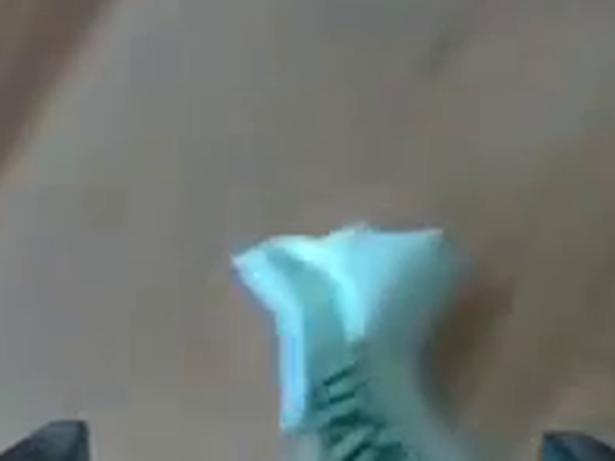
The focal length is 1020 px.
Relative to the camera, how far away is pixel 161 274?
0.117 metres

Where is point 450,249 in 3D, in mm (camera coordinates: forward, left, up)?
(119, -16, -2)

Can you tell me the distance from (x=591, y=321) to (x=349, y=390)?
0.030 meters

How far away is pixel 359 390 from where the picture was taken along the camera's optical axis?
0.381ft

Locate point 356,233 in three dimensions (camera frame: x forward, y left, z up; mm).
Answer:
(118, -5, -1)

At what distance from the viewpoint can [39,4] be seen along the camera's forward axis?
4.35 inches

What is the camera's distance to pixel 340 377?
0.379ft

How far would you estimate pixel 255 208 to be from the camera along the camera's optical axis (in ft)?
0.382

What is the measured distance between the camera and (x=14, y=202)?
0.114 m

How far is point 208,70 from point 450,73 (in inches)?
1.05

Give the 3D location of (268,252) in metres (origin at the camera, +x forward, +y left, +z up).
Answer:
(0.117, 0.005, -0.003)

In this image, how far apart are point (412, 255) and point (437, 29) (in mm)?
25

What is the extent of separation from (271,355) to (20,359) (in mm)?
30

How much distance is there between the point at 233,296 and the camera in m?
0.118

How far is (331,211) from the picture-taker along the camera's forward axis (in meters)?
0.117

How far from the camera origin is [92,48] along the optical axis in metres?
0.112
